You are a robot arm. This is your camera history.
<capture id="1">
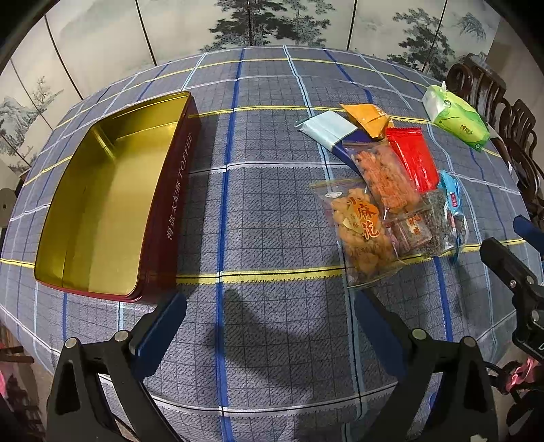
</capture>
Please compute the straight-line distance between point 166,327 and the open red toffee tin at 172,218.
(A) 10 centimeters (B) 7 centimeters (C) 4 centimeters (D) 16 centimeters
A
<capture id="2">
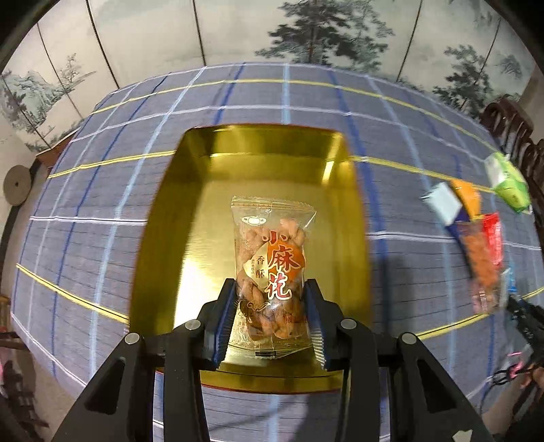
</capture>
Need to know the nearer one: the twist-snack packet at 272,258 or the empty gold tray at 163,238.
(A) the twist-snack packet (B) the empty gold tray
A
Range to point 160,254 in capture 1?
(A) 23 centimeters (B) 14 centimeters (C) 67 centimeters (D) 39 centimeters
B
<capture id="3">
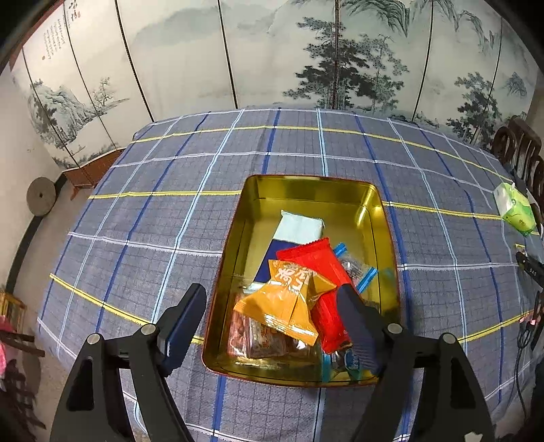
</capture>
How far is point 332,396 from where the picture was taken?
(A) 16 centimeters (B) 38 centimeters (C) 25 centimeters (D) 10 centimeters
A
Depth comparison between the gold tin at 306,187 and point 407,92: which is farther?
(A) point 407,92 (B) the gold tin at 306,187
A
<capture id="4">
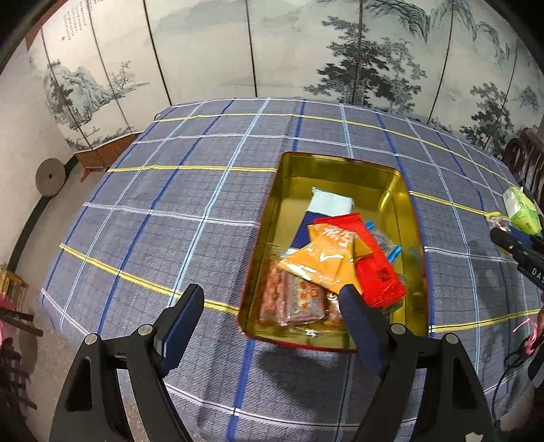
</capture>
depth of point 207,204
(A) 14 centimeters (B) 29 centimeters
B
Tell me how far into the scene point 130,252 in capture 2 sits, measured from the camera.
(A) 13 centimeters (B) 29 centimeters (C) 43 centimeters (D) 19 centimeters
D
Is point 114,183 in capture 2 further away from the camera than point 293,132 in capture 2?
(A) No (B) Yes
B
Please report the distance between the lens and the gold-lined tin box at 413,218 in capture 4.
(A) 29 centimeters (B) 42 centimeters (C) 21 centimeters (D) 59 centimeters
C
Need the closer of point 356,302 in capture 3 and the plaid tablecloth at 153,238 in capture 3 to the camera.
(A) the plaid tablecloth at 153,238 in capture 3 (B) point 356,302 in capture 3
B
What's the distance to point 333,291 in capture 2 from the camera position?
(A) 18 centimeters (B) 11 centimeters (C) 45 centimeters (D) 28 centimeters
A
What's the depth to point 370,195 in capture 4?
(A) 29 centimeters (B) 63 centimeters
A
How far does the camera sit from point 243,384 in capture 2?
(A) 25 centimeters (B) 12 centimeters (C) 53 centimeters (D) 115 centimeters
B
